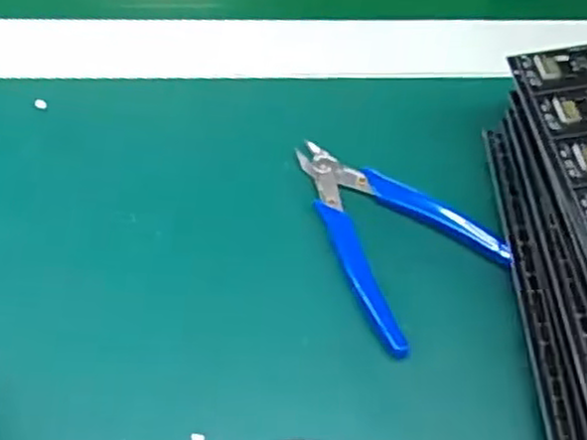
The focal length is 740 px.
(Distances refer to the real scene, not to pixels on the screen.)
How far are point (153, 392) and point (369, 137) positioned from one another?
0.18 metres

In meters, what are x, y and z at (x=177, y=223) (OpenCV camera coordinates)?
(-0.060, 0.002, 0.385)

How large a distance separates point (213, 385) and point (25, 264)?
113 mm

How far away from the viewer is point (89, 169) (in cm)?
39.7

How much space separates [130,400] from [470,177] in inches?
8.11

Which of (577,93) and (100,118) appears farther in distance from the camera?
(100,118)

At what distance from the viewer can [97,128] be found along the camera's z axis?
0.41 metres

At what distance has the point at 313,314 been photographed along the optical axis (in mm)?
360

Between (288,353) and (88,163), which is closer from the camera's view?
(288,353)

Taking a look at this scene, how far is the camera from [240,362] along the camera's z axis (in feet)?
1.18

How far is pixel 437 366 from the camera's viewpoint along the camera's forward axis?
346 millimetres

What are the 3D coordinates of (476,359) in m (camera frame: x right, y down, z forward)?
(0.084, 0.064, 0.344)

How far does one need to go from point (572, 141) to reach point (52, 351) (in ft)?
0.86

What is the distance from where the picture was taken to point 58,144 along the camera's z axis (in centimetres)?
40.2

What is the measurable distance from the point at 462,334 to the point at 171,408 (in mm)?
141

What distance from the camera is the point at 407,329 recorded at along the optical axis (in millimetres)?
355

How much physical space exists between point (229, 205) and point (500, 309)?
0.14 m

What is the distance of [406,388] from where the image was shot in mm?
344

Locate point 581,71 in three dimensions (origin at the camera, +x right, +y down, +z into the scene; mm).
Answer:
(138, -71, 351)

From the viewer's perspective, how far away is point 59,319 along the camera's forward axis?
1.202 feet
